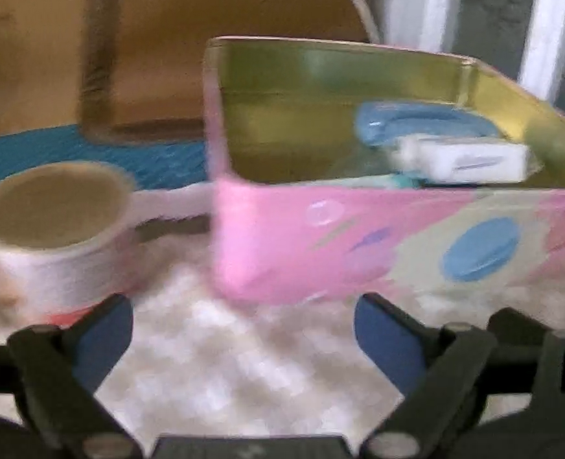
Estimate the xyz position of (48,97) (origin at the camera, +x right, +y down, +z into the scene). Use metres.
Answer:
(-0.255, -0.140, 0.461)

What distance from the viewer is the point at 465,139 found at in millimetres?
383

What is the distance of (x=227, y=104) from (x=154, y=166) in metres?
0.13

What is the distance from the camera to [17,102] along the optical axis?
0.44 m

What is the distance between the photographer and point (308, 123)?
1.501 ft

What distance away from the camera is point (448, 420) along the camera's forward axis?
0.07 meters

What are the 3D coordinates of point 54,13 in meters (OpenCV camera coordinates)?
(-0.235, -0.220, 0.417)

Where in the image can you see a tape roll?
(57,236)

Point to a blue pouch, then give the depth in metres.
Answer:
(420, 126), 0.411 metres

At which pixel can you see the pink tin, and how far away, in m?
[426, 243], 0.241 m

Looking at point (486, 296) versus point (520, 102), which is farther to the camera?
point (520, 102)

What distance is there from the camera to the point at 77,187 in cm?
23.1

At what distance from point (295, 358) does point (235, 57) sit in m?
0.34

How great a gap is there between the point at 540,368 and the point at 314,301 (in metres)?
0.18

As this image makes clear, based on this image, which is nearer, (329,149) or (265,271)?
(265,271)

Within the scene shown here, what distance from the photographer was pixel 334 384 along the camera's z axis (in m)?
0.21

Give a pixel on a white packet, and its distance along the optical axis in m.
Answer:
(465, 159), 0.333 m

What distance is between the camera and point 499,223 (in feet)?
0.79

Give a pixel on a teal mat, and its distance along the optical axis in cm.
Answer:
(11, 152), 39.0 cm

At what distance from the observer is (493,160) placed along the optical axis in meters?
0.33

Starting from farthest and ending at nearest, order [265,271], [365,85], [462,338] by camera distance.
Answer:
[365,85] > [265,271] > [462,338]

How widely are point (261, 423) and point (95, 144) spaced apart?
12.37 inches
